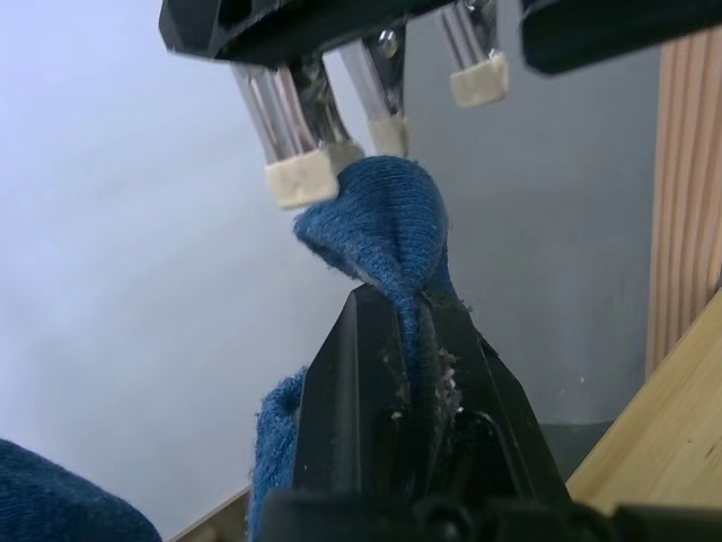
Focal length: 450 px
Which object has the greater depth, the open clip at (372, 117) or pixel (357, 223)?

The open clip at (372, 117)

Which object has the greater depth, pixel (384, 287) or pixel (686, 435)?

Pixel (686, 435)

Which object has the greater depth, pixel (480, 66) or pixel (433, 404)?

Pixel (480, 66)

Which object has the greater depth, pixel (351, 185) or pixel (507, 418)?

Pixel (351, 185)

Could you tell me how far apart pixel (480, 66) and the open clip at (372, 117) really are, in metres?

Approximately 0.040 metres

